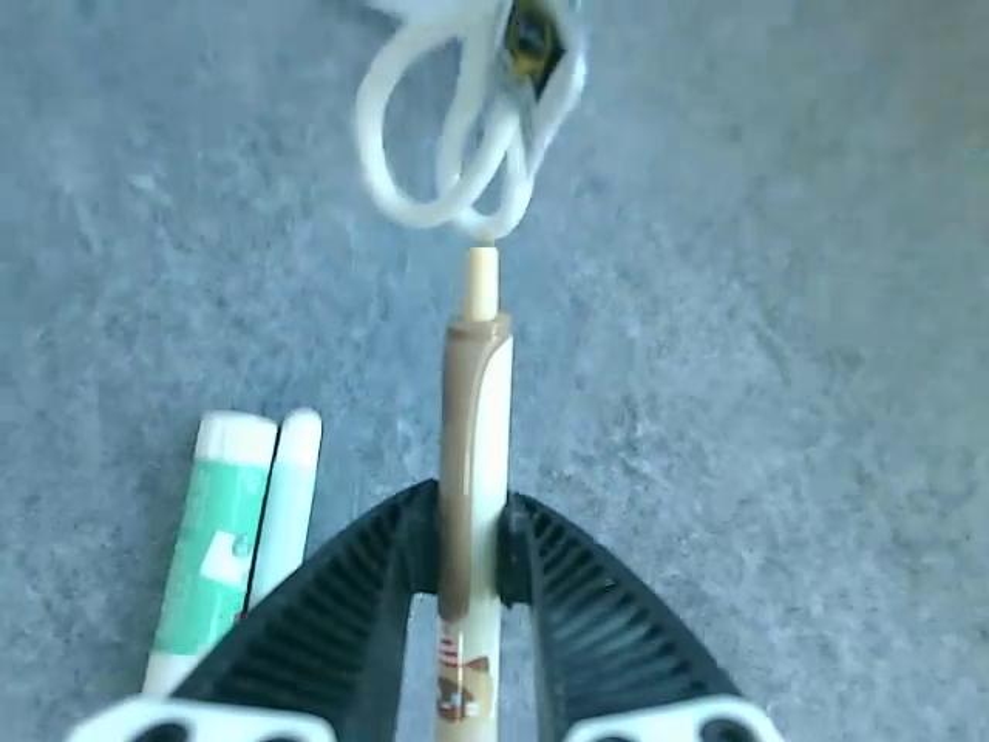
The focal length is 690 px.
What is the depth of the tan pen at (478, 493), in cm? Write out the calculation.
Physical size: about 1.2 cm
Endpoints: (440, 492), (506, 495)
Size in the image = sqrt((506 - 440)^2 + (495 - 492)^2) = 66 px
Distance = focal length * physical size / size in the image = 690 * 1.2 / 66 = 12.5 cm
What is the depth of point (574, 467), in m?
0.216
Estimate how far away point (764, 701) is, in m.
0.212
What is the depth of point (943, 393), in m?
0.249
